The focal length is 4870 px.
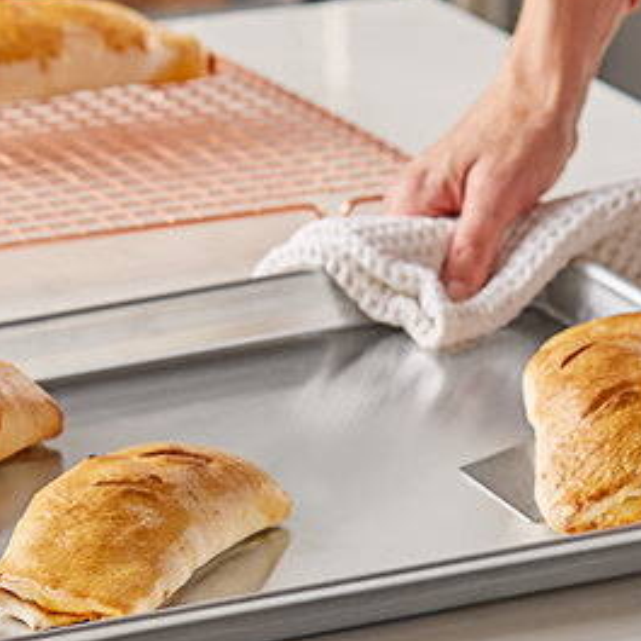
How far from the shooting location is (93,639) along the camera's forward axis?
1.55m

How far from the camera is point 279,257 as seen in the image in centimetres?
214

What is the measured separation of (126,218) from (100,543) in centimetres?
69

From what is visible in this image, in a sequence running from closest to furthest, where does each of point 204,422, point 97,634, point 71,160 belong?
point 97,634, point 204,422, point 71,160

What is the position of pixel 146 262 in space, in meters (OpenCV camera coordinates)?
(-0.08, -0.03, 2.31)

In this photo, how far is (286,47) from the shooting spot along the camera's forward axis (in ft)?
9.35

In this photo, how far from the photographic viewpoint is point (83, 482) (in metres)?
1.69

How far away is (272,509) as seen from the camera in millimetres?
1717

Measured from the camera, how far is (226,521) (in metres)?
1.67

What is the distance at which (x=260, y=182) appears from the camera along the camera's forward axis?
2.39 m

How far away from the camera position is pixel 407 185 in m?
2.24

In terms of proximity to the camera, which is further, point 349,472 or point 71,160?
point 71,160

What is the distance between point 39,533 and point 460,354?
0.46 meters

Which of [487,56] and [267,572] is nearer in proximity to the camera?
[267,572]

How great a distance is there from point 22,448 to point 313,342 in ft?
0.78

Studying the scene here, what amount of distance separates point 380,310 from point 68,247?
11.6 inches

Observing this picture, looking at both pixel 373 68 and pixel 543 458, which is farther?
pixel 373 68

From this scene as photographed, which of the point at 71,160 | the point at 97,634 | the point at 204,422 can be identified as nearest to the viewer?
the point at 97,634

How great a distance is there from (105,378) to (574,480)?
0.99 feet

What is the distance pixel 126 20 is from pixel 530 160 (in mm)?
398

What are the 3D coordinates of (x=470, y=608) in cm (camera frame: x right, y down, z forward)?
(5, 10, 168)

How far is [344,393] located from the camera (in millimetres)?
1972

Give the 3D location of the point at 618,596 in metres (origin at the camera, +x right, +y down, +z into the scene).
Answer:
(0.10, 0.10, 1.71)
